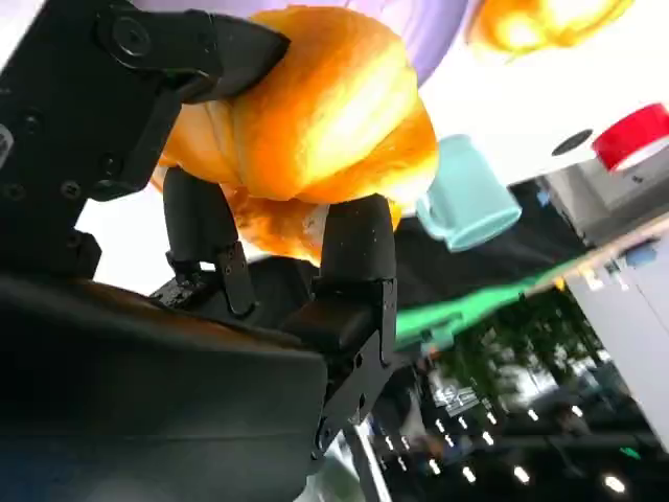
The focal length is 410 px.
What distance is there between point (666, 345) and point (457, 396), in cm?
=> 213.5 centimeters.
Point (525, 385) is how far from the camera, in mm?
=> 3626 millimeters.
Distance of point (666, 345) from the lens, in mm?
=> 1904 millimeters.
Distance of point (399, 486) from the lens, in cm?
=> 391.4 centimeters.
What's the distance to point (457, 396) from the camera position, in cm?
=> 379.7 centimeters.
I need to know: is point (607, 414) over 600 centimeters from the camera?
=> No.
